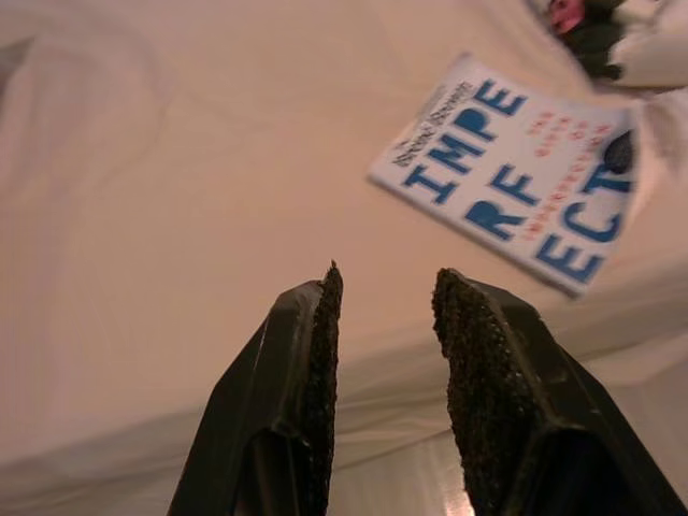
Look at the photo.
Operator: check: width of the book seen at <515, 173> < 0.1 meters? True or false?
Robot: false
